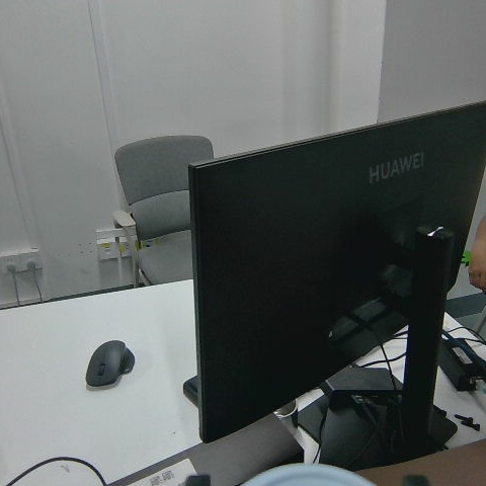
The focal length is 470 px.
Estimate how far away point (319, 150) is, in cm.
44.9
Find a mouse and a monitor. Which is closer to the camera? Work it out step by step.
Mouse: at (112, 359), depth: about 81.3 cm
Monitor: at (306, 260), depth: about 48.9 cm
Compare the depths: 48.9 < 81.3
Closer to the camera: monitor
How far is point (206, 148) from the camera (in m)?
2.15
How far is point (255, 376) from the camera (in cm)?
51.0
